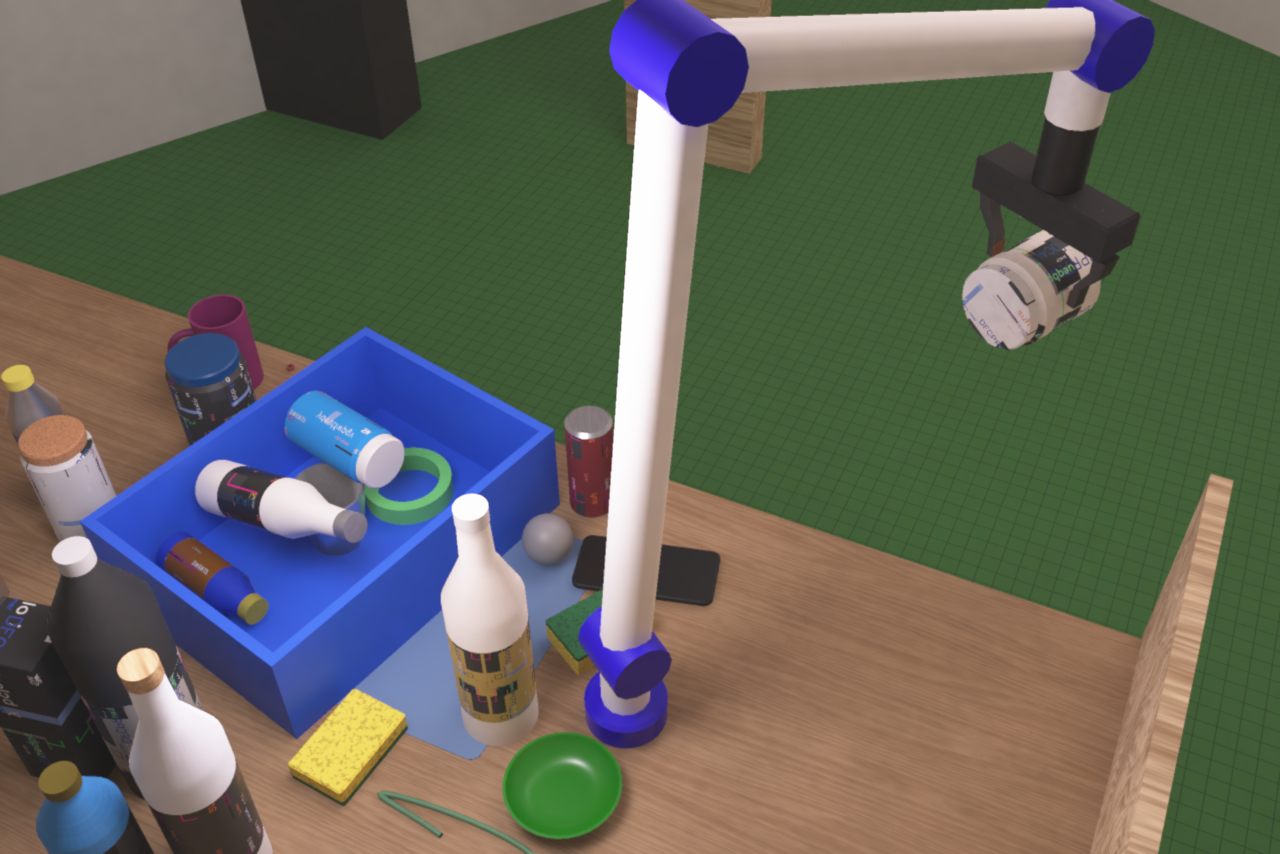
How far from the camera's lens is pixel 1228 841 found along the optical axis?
6.504ft

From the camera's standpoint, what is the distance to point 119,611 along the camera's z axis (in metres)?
1.05

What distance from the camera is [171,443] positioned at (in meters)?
1.57

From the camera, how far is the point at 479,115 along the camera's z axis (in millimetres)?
3648

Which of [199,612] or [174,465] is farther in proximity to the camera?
[174,465]

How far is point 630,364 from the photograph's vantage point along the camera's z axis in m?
0.96

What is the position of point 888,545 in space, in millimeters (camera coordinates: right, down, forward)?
(476, 227, 2437)

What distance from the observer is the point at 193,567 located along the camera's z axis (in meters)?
1.35

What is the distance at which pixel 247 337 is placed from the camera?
5.230ft

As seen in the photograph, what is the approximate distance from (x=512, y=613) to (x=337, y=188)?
2.48 meters

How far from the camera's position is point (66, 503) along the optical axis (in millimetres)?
1384

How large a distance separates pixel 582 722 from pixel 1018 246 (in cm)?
62.4

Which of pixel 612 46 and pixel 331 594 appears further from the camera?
pixel 331 594

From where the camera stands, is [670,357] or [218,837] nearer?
[670,357]

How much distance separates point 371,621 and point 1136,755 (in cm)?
71.8

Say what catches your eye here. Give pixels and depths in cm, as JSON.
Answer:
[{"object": "bottle", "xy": [274, 503], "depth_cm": 129.8}]

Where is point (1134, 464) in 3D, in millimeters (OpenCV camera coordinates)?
(1008, 76, 2590)

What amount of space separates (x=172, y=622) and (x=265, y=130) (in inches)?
101.89
